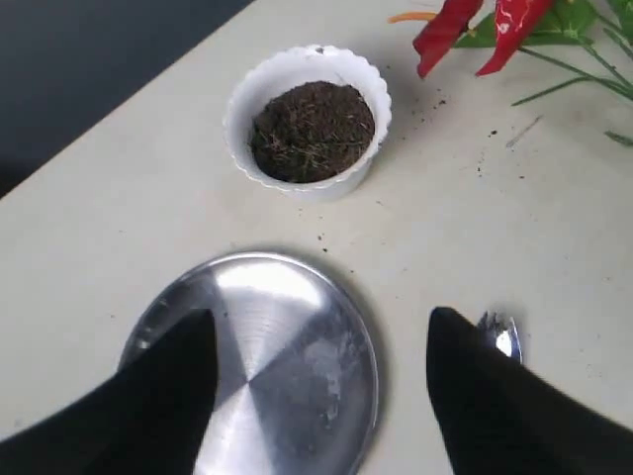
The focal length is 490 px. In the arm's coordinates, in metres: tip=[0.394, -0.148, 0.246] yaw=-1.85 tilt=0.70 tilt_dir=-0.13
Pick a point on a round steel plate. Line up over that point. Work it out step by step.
Round steel plate: pixel (295, 411)
Where the gripper would land: (359, 372)
Error right in the image ~ -0.049 m
Error up in the image ~ -0.026 m
Image right, in the arm's axes = (cos(yaw), sin(yaw)) = (cos(-1.85), sin(-1.85)) = (-0.276, -0.961)
Image up, in the arm's axes = (-sin(yaw), cos(yaw)) = (0.961, -0.276)
Move = error right * image right + error up * image up = -0.049 * (-0.276, -0.961) + (-0.026) * (0.961, -0.276) = (-0.011, 0.054) m
Target = tip + move = (0.394, -0.148) + (-0.011, 0.054) = (0.383, -0.094) m
Distance to move = sqrt((-0.011)**2 + 0.054**2) = 0.055 m
Already lined up (within 0.02 m)? 0.055 >= 0.02, so no
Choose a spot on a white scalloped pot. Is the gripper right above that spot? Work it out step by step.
White scalloped pot: pixel (298, 66)
Where the gripper would land: (359, 372)
Error right in the image ~ -0.040 m
Error up in the image ~ 0.229 m
Image right, in the arm's axes = (cos(yaw), sin(yaw)) = (cos(-1.85), sin(-1.85)) = (-0.276, -0.961)
Image up, in the arm's axes = (-sin(yaw), cos(yaw)) = (0.961, -0.276)
Move = error right * image right + error up * image up = -0.040 * (-0.276, -0.961) + 0.229 * (0.961, -0.276) = (0.231, -0.025) m
Target = tip + move = (0.394, -0.148) + (0.231, -0.025) = (0.625, -0.173) m
Distance to move = sqrt(0.231**2 + (-0.025)**2) = 0.232 m
Lined up (within 0.02 m)? 0.232 >= 0.02, so no
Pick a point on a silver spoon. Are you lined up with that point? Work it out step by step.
Silver spoon: pixel (497, 327)
Where the gripper would land: (359, 372)
Error right in the image ~ 0.099 m
Error up in the image ~ 0.031 m
Image right, in the arm's axes = (cos(yaw), sin(yaw)) = (cos(-1.85), sin(-1.85)) = (-0.276, -0.961)
Image up, in the arm's axes = (-sin(yaw), cos(yaw)) = (0.961, -0.276)
Move = error right * image right + error up * image up = 0.099 * (-0.276, -0.961) + 0.031 * (0.961, -0.276) = (0.002, -0.104) m
Target = tip + move = (0.394, -0.148) + (0.002, -0.104) = (0.396, -0.252) m
Distance to move = sqrt(0.002**2 + (-0.104)**2) = 0.104 m
Lined up (within 0.02 m)? 0.104 >= 0.02, so no
